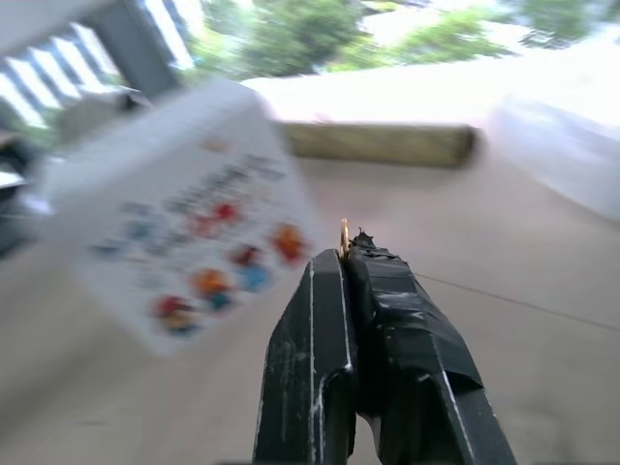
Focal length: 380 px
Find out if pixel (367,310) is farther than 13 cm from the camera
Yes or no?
No
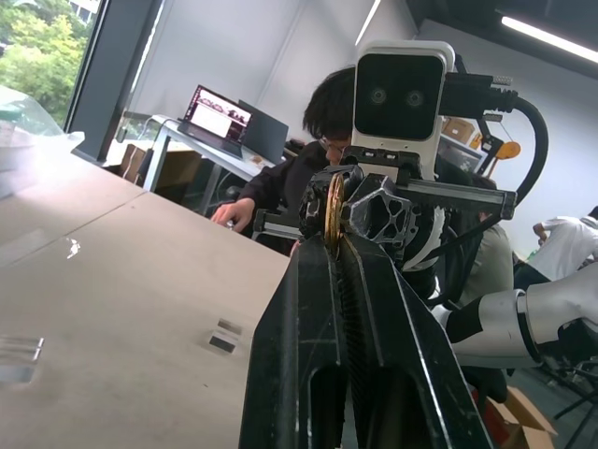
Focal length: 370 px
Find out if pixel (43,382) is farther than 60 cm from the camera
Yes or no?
No
